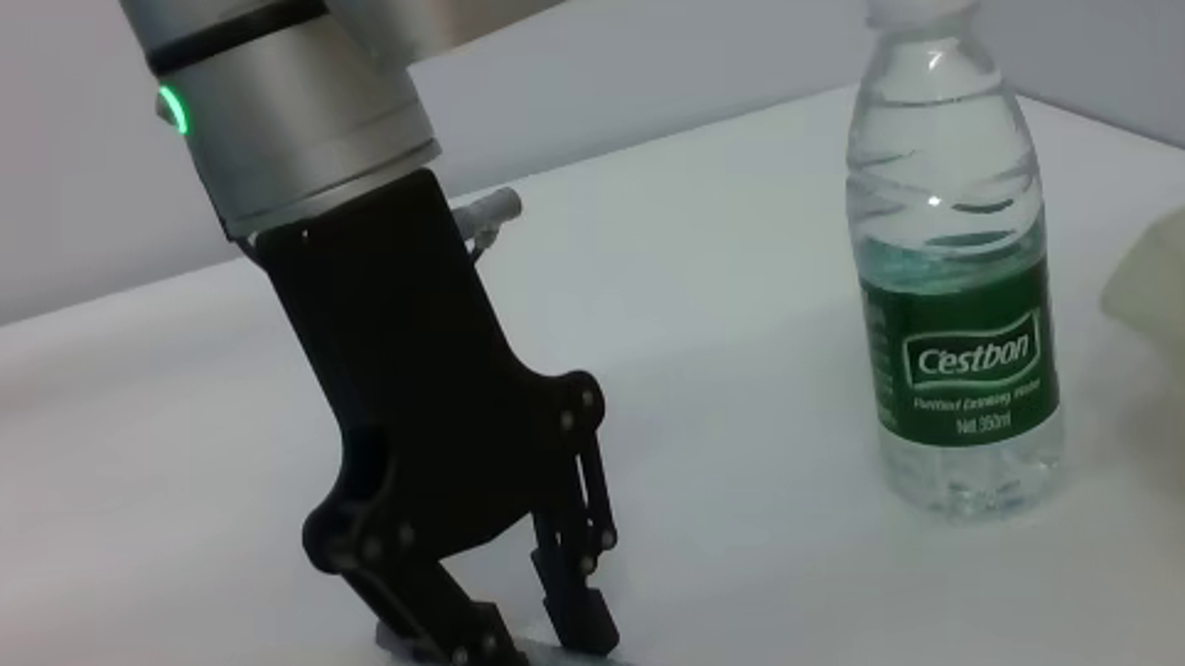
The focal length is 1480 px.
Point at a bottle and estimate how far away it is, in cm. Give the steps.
Pixel: (947, 180)
Endpoints: (850, 238), (1044, 219)
Size in the image = sqrt((1044 - 850)^2 + (238 - 219)^2) = 195 px
True size: about 5.9 cm
Depth = focal length * true size / size in the image = 1480 * 5.9 / 195 = 44.8 cm
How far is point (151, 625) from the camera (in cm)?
50.2
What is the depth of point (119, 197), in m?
0.813
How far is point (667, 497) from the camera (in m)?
0.523
